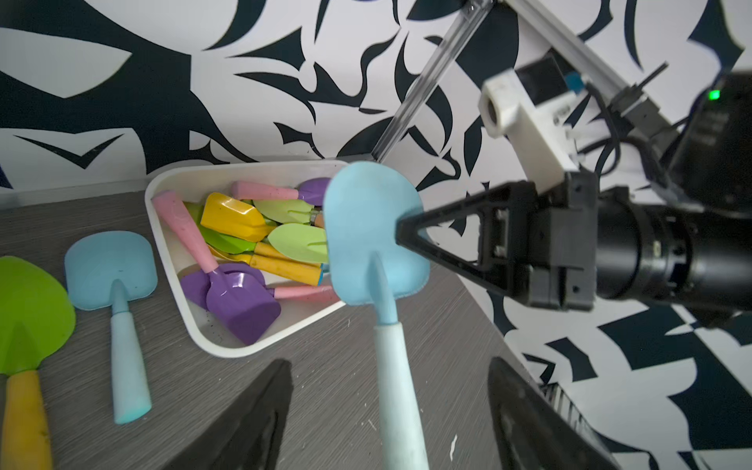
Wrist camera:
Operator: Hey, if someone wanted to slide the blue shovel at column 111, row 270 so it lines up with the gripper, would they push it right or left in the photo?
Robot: right
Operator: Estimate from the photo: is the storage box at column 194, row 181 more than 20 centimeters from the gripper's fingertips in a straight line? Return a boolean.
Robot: true
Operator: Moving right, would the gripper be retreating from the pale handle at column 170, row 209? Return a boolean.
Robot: true
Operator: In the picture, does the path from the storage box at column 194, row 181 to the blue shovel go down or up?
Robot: down
